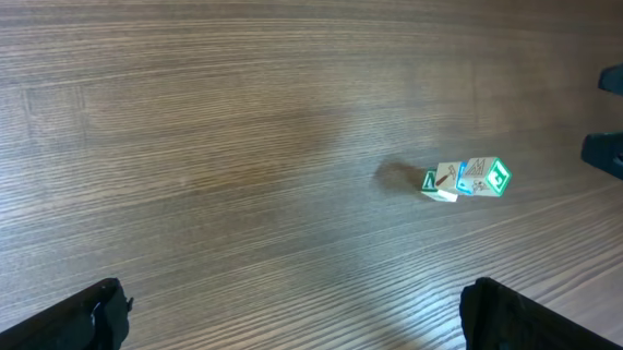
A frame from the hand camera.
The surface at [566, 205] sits 0.55 metres from the camera.
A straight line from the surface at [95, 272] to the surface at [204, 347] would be 0.12 metres long.
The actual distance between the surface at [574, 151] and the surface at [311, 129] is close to 0.45 metres.
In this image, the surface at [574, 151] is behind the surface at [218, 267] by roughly 0.24 metres.
